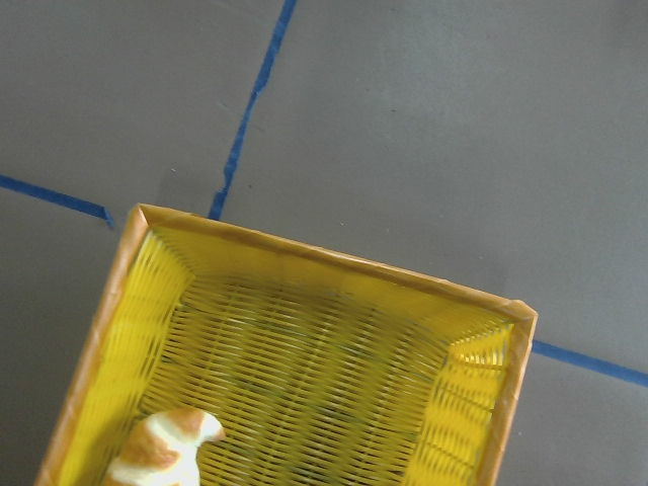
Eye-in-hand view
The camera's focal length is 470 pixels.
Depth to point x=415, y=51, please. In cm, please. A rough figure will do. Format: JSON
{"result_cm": 41}

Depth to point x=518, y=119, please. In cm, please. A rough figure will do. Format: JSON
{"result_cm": 40}

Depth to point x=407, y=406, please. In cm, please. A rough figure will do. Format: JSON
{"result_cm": 37}

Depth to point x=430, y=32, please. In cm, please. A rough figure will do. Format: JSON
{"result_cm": 41}

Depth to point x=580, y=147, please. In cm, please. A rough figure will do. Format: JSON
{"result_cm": 40}

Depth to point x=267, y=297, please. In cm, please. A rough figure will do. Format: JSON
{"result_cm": 37}

